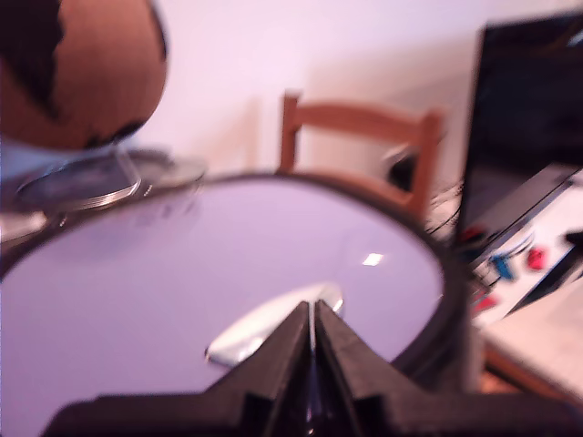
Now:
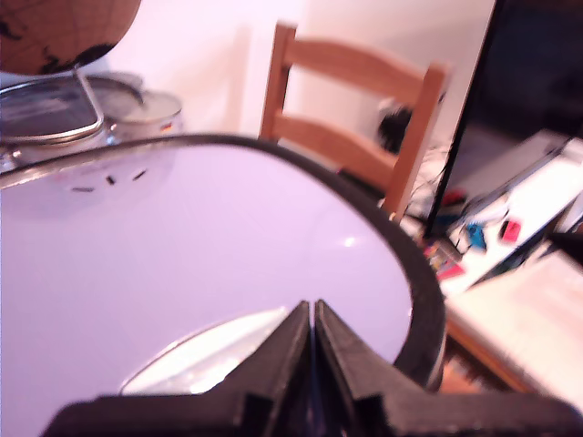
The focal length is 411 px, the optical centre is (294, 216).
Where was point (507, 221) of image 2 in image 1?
[532, 250]
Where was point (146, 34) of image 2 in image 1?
[169, 113]
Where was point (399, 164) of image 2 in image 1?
[412, 200]
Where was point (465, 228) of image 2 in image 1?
[491, 261]
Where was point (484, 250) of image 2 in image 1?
[511, 280]
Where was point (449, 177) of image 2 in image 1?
[465, 216]
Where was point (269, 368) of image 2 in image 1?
on the gripper
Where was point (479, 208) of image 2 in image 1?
[501, 242]
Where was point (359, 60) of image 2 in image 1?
[361, 112]
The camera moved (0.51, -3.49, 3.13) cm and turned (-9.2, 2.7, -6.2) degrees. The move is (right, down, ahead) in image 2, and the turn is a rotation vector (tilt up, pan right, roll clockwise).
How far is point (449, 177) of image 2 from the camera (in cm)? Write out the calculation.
In image 1: (465, 216)
Lens distortion: small
Without the rotation = (465, 216) rotated by (9.2, -2.7, 6.2) degrees = (447, 168)
Parallax in y = 168 − 177 = -9 px, too small to triangulate
Estimated depth ≈ 90.7 cm
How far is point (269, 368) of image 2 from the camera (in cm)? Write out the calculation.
In image 1: it moves with the camera, so can't triangulate
Estimated depth ≈ 8.9 cm
